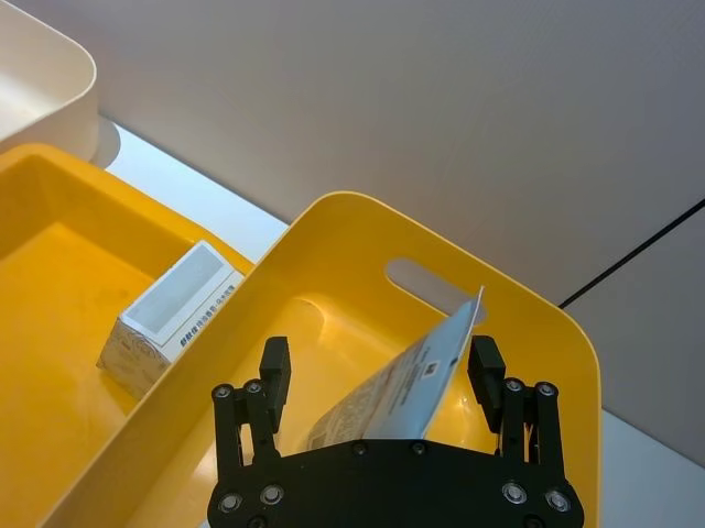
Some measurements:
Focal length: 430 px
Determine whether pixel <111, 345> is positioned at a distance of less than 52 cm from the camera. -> Yep.
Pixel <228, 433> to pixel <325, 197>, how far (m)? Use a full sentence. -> The segment joining pixel <228, 433> and pixel <325, 197> has a length of 0.164 m.
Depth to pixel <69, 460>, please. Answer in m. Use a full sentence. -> From the viewpoint of this photo, pixel <69, 460> is 0.246 m away.
